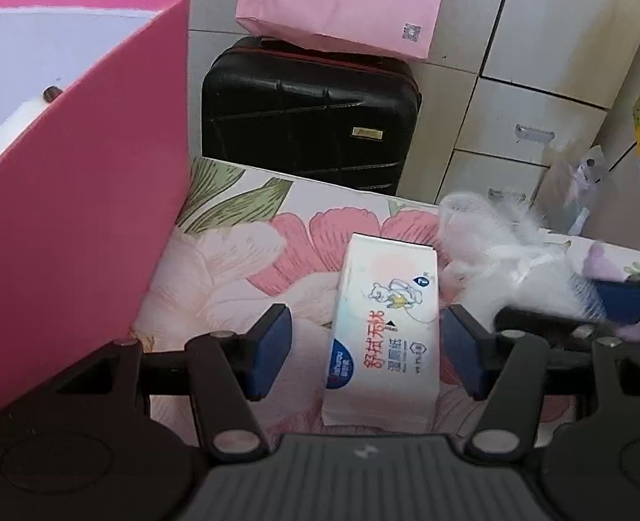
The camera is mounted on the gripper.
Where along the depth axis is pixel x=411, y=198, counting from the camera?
103.5 centimeters or so.

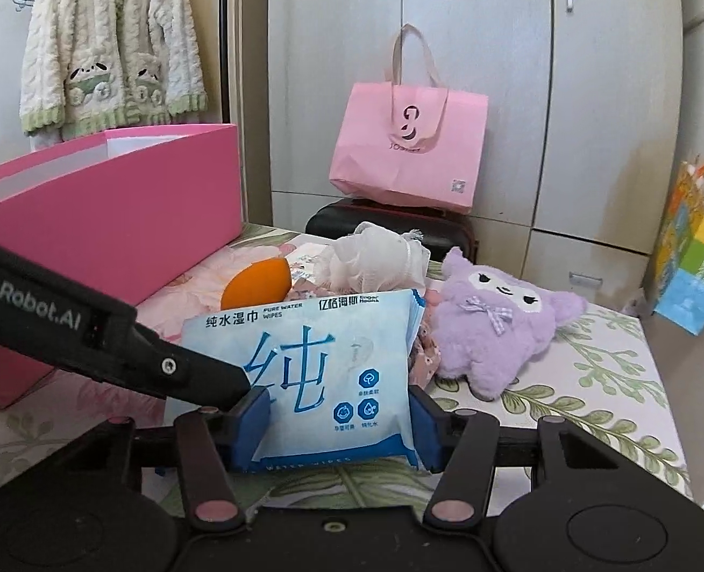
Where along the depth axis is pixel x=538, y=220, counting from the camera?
89.1 centimeters or so.

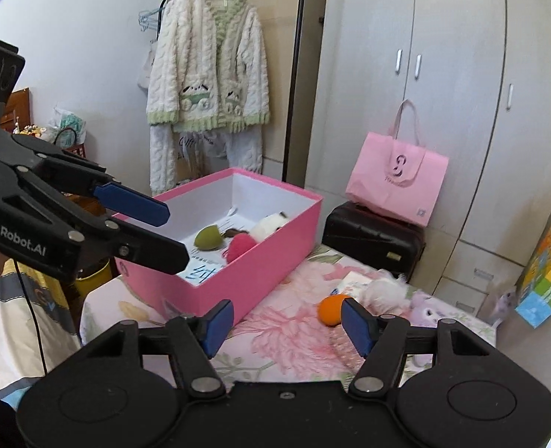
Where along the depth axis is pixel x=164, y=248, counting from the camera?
12.8 centimeters or so.

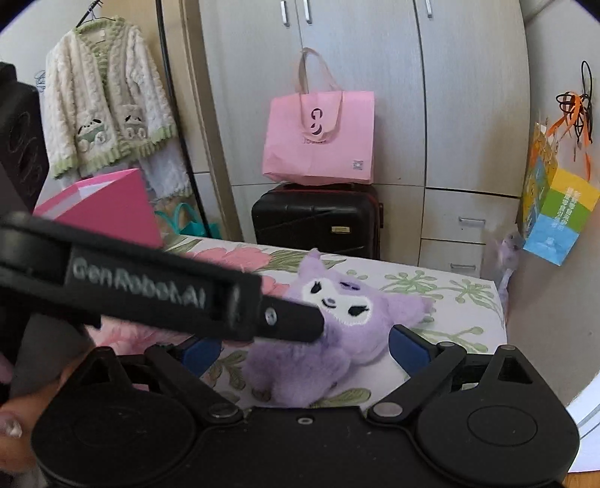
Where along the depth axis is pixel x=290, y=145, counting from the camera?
73.0 centimeters or so.

